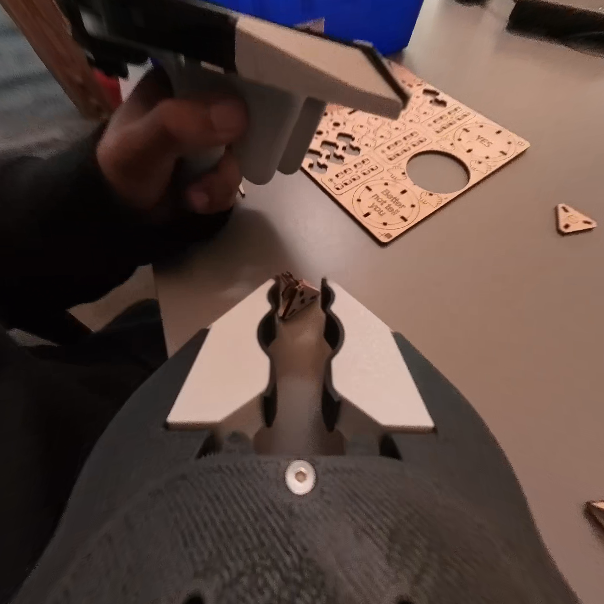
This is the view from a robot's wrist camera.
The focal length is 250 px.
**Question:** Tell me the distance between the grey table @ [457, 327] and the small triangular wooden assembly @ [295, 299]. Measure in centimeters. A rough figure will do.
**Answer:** 11 cm

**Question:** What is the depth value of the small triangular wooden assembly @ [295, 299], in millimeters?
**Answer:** 160 mm

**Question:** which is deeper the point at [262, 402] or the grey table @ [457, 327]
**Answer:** The grey table @ [457, 327]

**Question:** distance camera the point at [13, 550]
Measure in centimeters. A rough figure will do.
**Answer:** 11 cm

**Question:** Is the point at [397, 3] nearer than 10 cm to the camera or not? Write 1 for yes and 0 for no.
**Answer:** 0

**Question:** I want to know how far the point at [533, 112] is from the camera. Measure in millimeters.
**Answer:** 254 mm

